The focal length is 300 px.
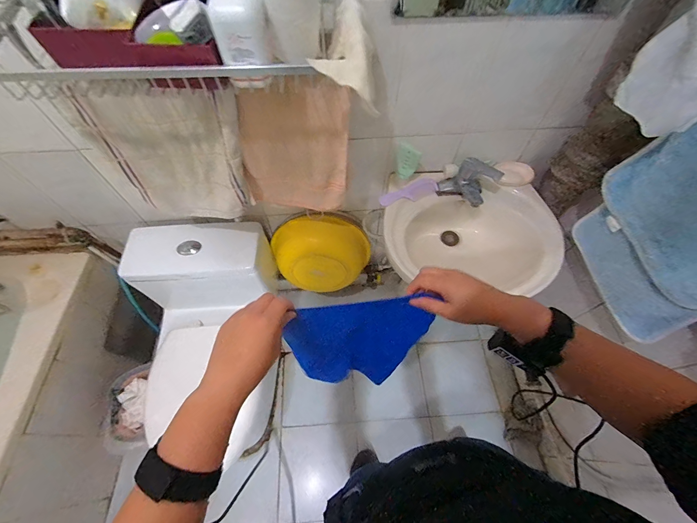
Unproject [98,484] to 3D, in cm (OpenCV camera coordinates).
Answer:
(-78.3, 69.8, 95.1)

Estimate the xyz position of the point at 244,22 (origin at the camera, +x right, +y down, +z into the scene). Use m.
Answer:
(-0.132, -0.304, 0.386)

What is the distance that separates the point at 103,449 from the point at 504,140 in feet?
5.15

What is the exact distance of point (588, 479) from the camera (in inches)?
33.91

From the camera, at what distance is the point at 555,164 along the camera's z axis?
77.4cm

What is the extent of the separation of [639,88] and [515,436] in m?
1.13

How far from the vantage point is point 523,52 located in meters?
0.67

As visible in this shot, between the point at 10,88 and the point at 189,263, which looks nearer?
the point at 10,88

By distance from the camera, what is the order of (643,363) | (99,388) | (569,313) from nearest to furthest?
(643,363)
(569,313)
(99,388)

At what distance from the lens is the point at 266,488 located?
1.11m

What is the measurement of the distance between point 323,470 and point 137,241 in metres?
1.06

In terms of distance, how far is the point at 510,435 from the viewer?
1127mm

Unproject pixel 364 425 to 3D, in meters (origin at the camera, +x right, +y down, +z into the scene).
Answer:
(0.062, 0.650, 1.206)

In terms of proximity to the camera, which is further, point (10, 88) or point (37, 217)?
point (37, 217)

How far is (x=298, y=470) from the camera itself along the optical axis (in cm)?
117.5

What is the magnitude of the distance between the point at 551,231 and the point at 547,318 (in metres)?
0.57

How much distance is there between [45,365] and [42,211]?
0.46m

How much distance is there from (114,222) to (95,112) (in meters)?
0.58

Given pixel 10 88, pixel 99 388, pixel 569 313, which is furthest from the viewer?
pixel 99 388

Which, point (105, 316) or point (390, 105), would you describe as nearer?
point (390, 105)

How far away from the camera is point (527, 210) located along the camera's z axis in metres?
0.84

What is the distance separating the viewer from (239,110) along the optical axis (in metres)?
0.57

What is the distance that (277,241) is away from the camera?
1.05 m
